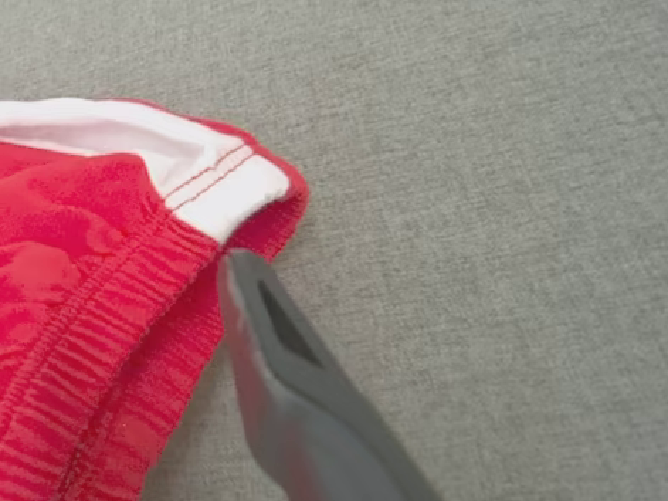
Operator: What's the distance from my viewpoint to the spot at (172, 263)? Tell me briefly.
Robot: Maybe 14.6 cm.
Operator: Which is further off, the spot at (107, 314) or the spot at (297, 415)? Tell me briefly.
Robot: The spot at (107, 314) is further away.
Operator: Estimate the distance that separates the spot at (302, 200) and the spot at (393, 65). Tell me briefly.
Robot: Just about 5.2 cm.
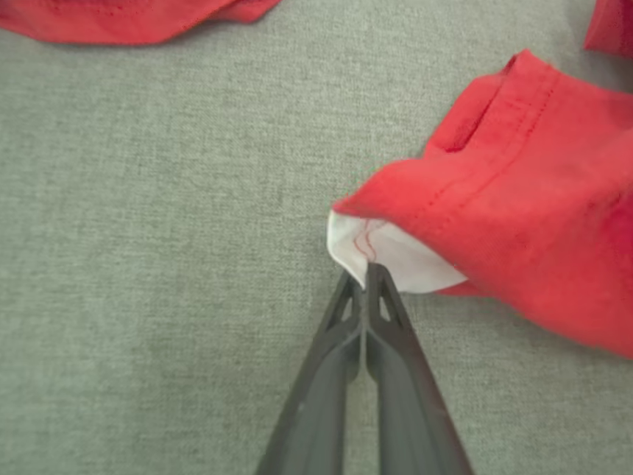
Operator: What's the distance from my viewpoint to the spot at (197, 156)? Tell me briefly.
Robot: Maybe 11.9 cm.
Operator: Which is further off, the spot at (196, 353) or the spot at (433, 20)? Tell me briefly.
Robot: The spot at (433, 20) is further away.
Operator: Estimate the distance that separates the spot at (15, 90) and the spot at (203, 54). Tell me briefly.
Robot: Just about 6.0 cm.
